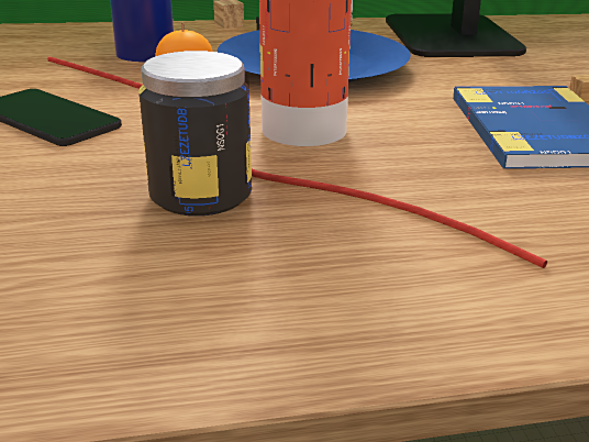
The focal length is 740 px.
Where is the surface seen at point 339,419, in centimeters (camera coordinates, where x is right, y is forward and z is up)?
(2.5, 40.9, -10.9)

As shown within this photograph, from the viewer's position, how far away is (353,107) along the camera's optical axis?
83.4cm

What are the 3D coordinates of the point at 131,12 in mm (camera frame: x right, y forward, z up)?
(-204, 947, 262)

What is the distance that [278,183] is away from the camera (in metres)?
0.660

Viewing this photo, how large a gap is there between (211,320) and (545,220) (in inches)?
11.49

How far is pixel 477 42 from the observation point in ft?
3.446

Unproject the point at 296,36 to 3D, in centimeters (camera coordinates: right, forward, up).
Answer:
(0.2, 68.3, 16.9)

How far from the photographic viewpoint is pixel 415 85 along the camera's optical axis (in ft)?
2.973

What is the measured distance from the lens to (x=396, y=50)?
0.979 metres

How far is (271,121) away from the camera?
0.737 metres

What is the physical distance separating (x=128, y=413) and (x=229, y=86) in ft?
0.856

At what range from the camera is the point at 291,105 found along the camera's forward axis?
0.715 m

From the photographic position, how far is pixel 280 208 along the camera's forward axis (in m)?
0.617

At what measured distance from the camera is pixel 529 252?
0.542m

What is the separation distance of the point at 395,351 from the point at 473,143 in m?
0.352
